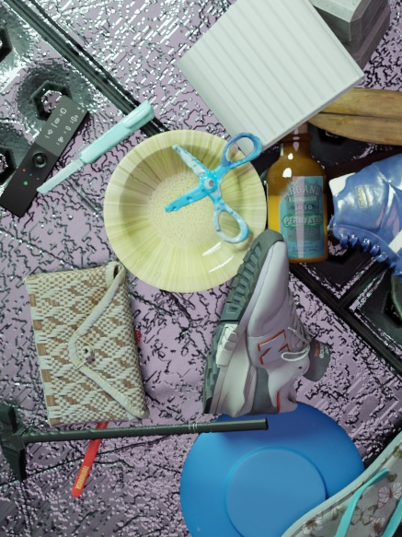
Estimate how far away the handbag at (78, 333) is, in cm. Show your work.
Opposite edges: (74, 269), (98, 421)
Physical size across the line of sight: about 17.6 cm
Size in the image = sqrt((98 - 74)^2 + (421 - 269)^2) = 154 px
Focal length: about 840 px
Distance = focal length * physical size / size in the image = 840 * 17.6 / 154 = 96.0 cm
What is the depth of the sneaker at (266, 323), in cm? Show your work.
Opposite edges: (275, 231), (215, 415)
Physical size across the line of sight: about 21.7 cm
Size in the image = sqrt((275 - 215)^2 + (415 - 231)^2) = 194 px
Distance = focal length * physical size / size in the image = 840 * 21.7 / 194 = 94.0 cm
